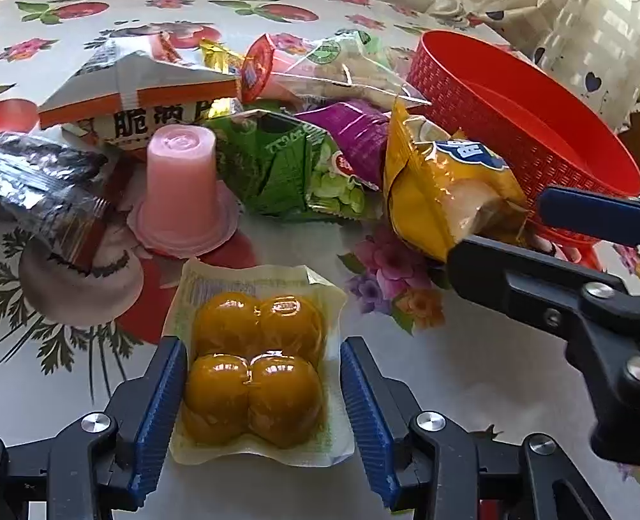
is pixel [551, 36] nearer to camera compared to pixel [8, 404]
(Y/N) N
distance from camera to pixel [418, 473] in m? 0.073
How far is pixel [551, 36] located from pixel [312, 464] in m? 0.883
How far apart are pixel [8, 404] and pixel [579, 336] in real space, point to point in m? 0.170
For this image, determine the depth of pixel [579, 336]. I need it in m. 0.077
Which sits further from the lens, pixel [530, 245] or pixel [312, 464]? pixel [530, 245]
